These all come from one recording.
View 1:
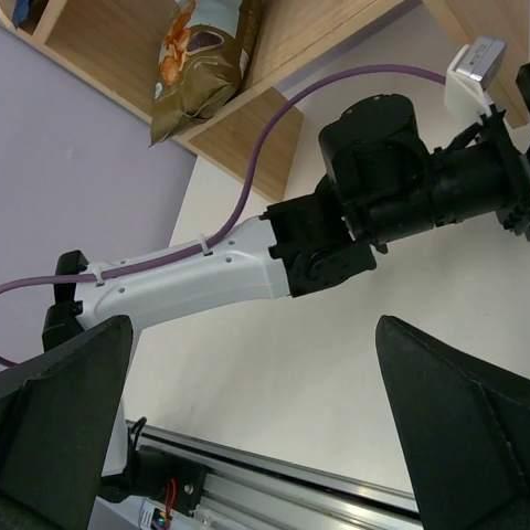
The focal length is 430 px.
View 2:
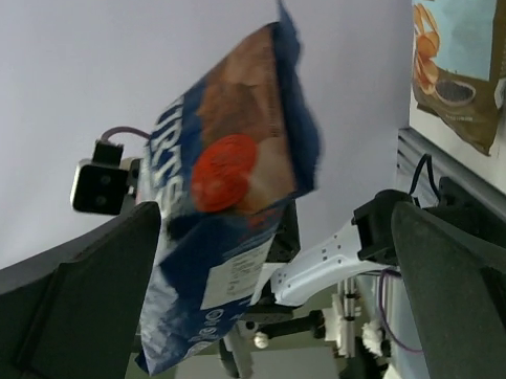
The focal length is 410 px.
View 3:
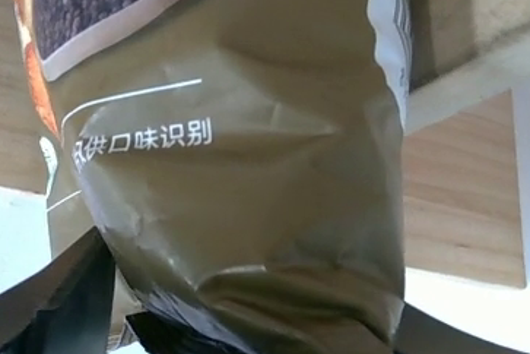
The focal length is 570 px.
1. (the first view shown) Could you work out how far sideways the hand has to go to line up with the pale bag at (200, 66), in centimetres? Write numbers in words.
Left: six centimetres
